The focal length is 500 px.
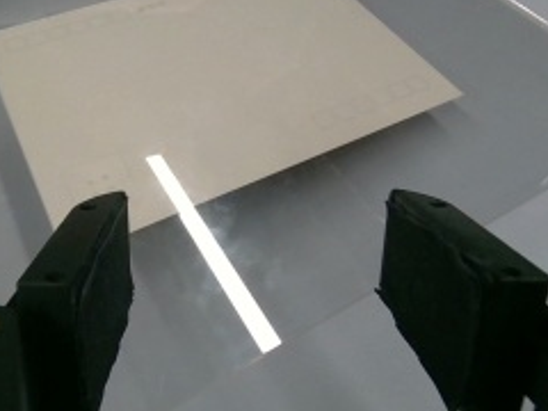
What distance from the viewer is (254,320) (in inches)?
7.96

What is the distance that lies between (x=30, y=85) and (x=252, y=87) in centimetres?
10.7

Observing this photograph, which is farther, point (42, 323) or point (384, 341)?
point (384, 341)

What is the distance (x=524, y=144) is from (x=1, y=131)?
25.9cm

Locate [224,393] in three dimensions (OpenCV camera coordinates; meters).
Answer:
(-0.019, 0.071, 0.189)

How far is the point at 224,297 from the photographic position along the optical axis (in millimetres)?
206

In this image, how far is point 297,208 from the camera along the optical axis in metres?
0.226

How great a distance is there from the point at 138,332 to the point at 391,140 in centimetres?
14.5

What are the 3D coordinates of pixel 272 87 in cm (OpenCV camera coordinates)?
(-0.1, -6.0, 25.5)

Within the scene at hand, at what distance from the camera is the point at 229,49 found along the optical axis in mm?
266

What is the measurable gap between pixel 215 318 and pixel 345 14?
0.184 metres

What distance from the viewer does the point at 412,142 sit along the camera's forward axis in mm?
242

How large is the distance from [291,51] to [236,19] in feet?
0.130

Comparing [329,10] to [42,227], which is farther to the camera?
[329,10]

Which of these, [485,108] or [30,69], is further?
[485,108]

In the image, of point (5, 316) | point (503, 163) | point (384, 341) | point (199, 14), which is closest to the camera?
point (5, 316)

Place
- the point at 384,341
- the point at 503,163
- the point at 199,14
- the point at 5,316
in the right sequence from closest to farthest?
the point at 5,316 < the point at 384,341 < the point at 503,163 < the point at 199,14

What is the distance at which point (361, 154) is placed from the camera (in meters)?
0.240

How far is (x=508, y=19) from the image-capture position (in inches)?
11.00

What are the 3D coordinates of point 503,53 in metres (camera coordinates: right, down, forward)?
(0.117, -0.078, 0.268)

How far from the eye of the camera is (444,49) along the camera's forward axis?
0.270m

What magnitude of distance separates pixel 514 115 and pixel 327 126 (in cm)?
8.8

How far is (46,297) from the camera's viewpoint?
0.064 meters
